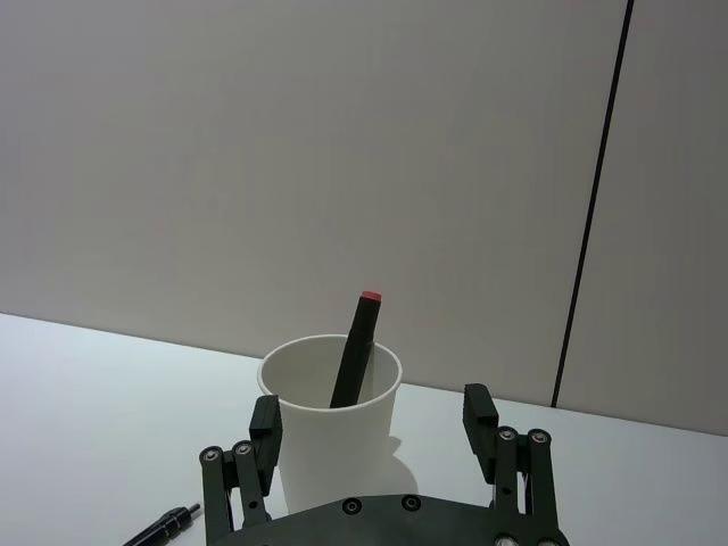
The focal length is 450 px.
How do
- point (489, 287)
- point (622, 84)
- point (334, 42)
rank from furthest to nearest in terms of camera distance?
point (489, 287)
point (334, 42)
point (622, 84)

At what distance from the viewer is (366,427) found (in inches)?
9.59

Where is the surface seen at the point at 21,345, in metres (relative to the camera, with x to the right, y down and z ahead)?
(-0.380, 0.081, 0.497)

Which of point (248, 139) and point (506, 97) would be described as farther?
point (248, 139)

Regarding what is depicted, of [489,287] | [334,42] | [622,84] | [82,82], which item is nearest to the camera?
[622,84]

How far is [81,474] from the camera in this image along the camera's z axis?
33.7 cm

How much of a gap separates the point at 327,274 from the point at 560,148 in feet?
0.747

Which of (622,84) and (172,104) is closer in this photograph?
(622,84)

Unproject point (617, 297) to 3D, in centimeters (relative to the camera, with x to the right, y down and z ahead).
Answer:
(21.0, 2.0, 36.3)

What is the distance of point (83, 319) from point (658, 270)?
2.005 ft

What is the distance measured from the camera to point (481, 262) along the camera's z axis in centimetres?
38.5

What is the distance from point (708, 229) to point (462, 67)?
0.712ft

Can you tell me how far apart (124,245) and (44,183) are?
0.110 metres

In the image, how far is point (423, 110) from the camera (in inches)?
13.96

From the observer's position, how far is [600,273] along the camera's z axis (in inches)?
14.19

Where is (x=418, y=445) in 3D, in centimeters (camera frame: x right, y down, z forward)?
(4.8, 14.1, 36.7)

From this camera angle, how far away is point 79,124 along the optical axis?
0.449 m

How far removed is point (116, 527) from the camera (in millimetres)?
297

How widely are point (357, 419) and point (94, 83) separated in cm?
41.1

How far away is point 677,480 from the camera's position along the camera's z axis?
33.2 cm

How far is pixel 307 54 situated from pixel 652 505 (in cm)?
42.7

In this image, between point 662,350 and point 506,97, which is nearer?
point 506,97

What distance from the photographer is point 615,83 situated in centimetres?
31.2
